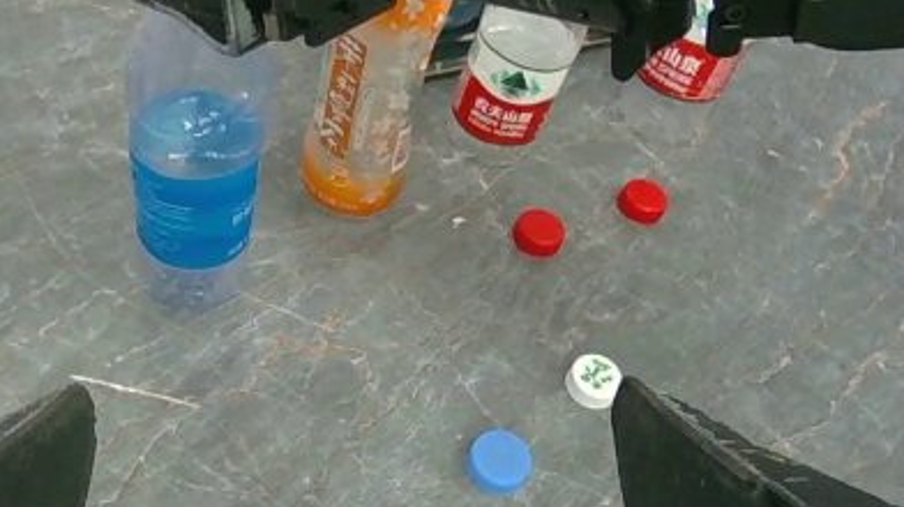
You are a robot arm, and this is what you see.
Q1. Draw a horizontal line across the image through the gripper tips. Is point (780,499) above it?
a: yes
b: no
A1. b

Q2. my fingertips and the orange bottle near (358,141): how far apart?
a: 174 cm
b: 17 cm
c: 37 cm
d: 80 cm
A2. c

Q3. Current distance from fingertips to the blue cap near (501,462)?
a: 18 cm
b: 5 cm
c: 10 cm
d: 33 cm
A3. d

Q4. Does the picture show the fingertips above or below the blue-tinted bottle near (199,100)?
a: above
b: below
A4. b

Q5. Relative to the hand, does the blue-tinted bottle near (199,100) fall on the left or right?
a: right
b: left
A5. b

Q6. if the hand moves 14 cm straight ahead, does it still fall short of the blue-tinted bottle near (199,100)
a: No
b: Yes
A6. b

